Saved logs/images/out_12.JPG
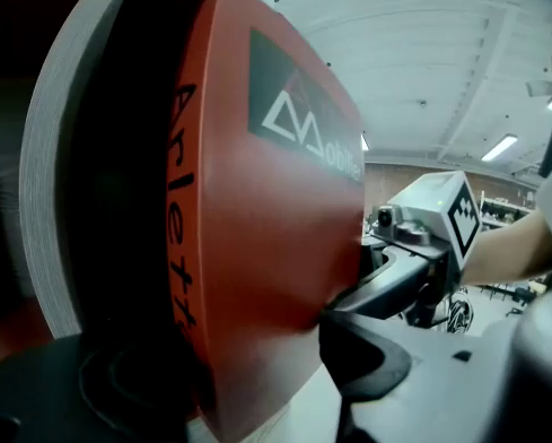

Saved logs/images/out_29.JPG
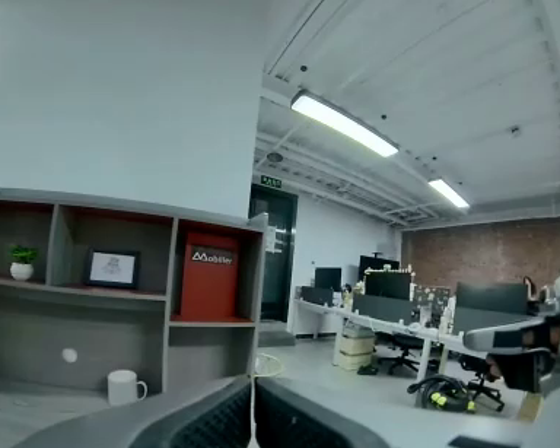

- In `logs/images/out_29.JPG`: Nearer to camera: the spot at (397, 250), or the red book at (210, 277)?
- the red book at (210, 277)
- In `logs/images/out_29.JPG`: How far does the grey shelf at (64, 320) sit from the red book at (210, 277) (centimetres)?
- roughly 48.5 centimeters
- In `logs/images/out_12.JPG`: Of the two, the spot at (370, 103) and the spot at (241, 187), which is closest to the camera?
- the spot at (241, 187)
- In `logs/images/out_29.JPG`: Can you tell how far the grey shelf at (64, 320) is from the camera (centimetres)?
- roughly 43.0 centimeters
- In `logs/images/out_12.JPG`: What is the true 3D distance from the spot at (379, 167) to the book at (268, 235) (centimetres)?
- roughly 520.2 centimeters
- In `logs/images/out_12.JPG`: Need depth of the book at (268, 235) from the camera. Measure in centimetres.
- roughly 7.5 centimeters
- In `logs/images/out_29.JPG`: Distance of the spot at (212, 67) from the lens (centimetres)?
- roughly 83.7 centimeters
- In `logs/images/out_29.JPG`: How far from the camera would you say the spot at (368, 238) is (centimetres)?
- roughly 492.8 centimeters
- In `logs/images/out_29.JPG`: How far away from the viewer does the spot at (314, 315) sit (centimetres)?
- roughly 383.5 centimeters
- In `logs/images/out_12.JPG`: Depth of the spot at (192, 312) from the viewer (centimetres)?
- roughly 5.7 centimeters
